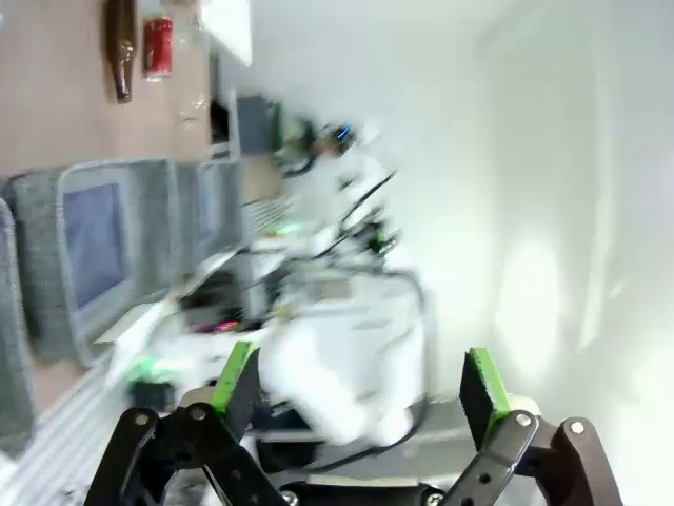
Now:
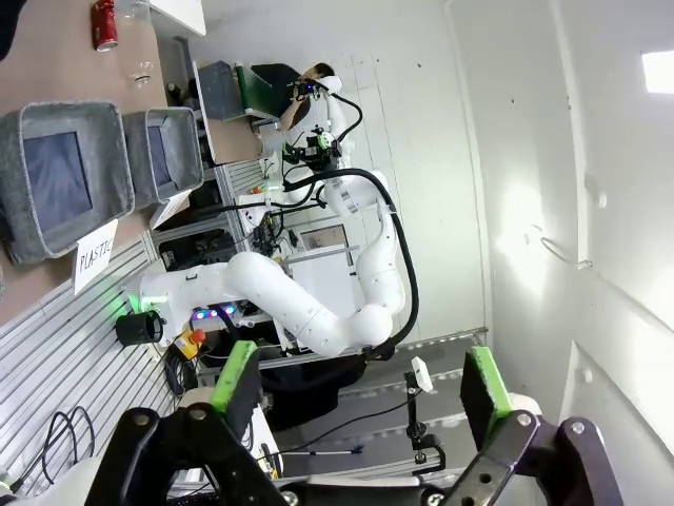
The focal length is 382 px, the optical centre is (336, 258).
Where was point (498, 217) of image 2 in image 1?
[507, 286]
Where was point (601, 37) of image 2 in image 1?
[646, 130]
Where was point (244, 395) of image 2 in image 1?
on the gripper
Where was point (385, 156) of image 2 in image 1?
[403, 210]
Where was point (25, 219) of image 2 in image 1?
[60, 318]
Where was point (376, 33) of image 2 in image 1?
[411, 84]
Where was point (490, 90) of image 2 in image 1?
[517, 159]
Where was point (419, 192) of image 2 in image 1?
[431, 251]
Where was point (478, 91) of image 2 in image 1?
[505, 157]
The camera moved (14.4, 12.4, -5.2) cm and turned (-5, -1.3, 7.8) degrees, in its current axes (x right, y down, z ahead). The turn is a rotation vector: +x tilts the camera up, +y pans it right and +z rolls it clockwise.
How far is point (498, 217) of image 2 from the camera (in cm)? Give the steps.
Same point in image 1: (507, 286)
Lens distortion: too large to triangulate
Depth by eye ≈ 310.4 cm
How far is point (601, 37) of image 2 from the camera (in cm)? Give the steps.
Same point in image 1: (646, 130)
Lens distortion: too large to triangulate
Depth by eye ≈ 122.6 cm
